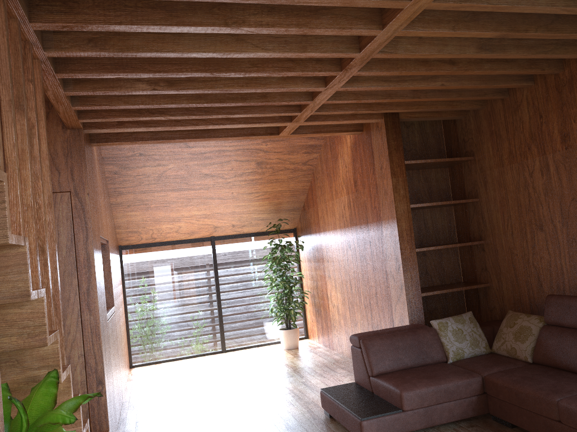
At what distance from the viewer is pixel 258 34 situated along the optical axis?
2.56 metres

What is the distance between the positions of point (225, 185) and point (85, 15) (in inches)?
153

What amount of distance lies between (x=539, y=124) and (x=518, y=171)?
417mm

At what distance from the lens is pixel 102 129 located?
11.9ft

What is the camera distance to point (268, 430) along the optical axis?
11.8ft

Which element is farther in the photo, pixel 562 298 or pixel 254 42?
pixel 562 298

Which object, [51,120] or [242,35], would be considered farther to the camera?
[51,120]

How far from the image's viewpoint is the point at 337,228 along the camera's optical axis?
18.2 feet

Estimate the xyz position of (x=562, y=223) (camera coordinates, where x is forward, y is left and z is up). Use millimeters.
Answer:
(3586, -1909, -34)

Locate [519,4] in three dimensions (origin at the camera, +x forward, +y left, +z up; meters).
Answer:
(2.34, -1.05, 1.01)

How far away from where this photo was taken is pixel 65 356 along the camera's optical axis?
227 centimetres

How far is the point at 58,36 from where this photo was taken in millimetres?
2292

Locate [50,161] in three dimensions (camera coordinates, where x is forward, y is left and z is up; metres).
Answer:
(3.49, 1.71, 0.40)

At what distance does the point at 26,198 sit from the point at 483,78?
3061 mm

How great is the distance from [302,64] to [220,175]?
300 centimetres

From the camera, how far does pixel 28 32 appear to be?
2073mm

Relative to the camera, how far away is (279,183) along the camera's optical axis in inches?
242

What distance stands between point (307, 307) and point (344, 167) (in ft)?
8.08

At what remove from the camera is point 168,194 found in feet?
19.0

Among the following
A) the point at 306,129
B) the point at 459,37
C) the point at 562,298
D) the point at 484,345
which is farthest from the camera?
the point at 306,129

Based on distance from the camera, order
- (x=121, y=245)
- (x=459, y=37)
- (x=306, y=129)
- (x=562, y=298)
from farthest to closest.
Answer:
(x=121, y=245), (x=306, y=129), (x=562, y=298), (x=459, y=37)

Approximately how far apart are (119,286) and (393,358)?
348cm
